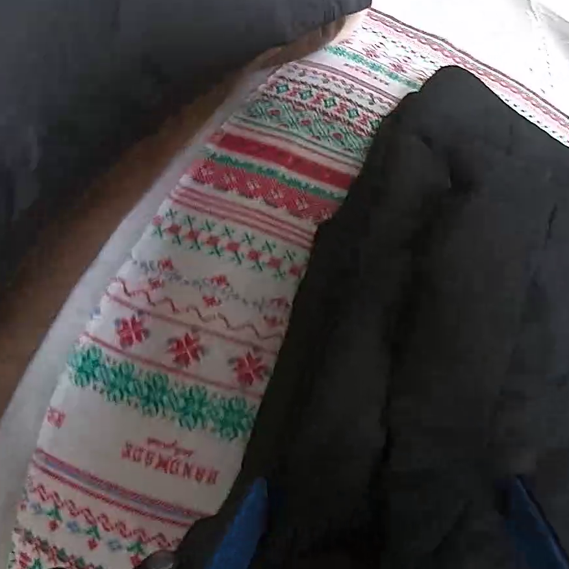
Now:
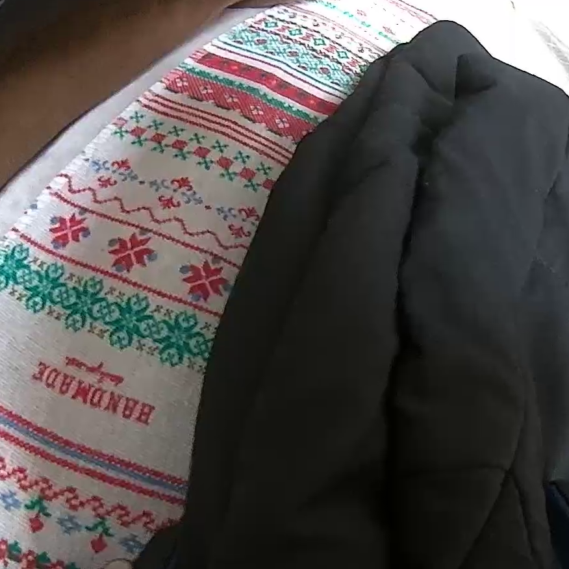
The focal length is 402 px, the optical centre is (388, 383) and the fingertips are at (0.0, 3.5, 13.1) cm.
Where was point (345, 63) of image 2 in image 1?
[356, 123]
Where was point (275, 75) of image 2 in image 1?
[291, 151]
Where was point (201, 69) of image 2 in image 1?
[222, 154]
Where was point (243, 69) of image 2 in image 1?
[260, 149]
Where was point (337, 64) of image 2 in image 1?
[349, 126]
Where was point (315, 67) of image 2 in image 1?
[328, 135]
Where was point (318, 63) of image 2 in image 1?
[330, 129]
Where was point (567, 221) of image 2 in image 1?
[551, 297]
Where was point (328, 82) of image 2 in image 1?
[342, 149]
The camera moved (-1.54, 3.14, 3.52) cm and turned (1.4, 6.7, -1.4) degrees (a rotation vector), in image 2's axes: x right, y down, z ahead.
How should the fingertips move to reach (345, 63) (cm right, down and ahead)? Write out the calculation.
Same point in image 1: (356, 123)
Lens distortion: too large to triangulate
Depth ≈ 18.4 cm
Right of the camera ≈ -2.6 cm
Down from the camera ≈ -19.3 cm
From the fingertips = (right, down, depth) - fingertips = (-2.6, -19.3, 18.4) - (0.0, 3.5, 13.1) = (-2.6, -22.8, 5.3) cm
Between the fingers? no
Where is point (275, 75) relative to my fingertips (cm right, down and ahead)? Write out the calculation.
Same point in image 1: (291, 151)
Lens distortion: too large to triangulate
Depth ≈ 15.6 cm
Right of the camera ≈ -5.8 cm
Down from the camera ≈ -15.9 cm
From the fingertips = (right, down, depth) - fingertips = (-5.8, -15.9, 15.6) - (0.0, 3.5, 13.1) = (-5.8, -19.4, 2.5) cm
Between the fingers? no
